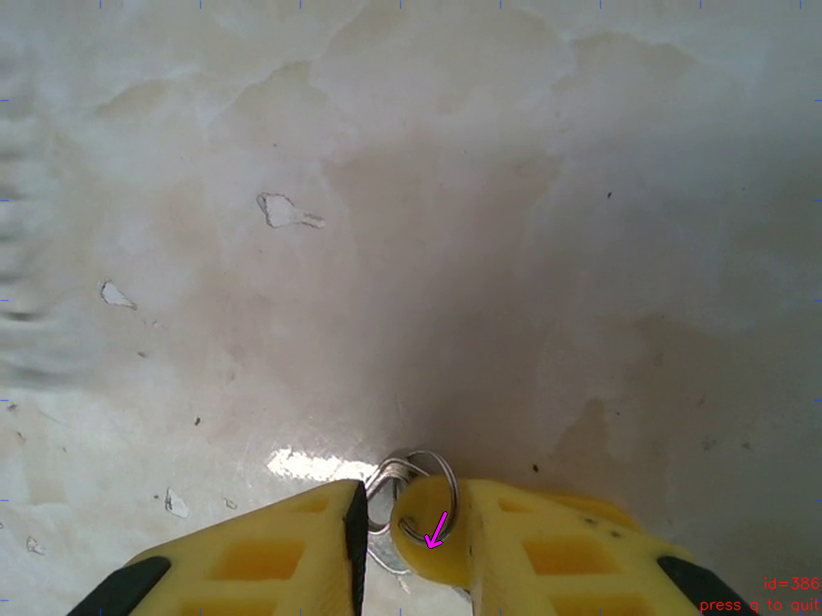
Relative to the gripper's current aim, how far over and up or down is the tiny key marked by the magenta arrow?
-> Right 0.1 in / down 0.5 in
